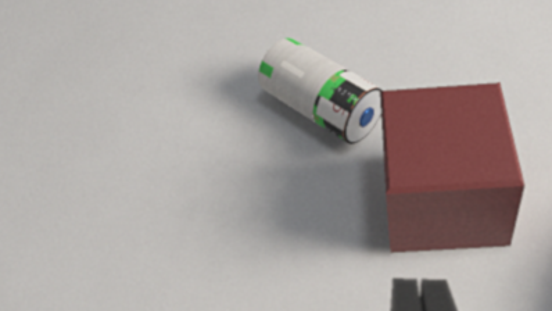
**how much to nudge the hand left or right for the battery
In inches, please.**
left: 1.2

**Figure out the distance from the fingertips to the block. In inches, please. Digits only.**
3.1

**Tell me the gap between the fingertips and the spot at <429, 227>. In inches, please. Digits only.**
3.5

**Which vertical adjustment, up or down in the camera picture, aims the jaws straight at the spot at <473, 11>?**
up

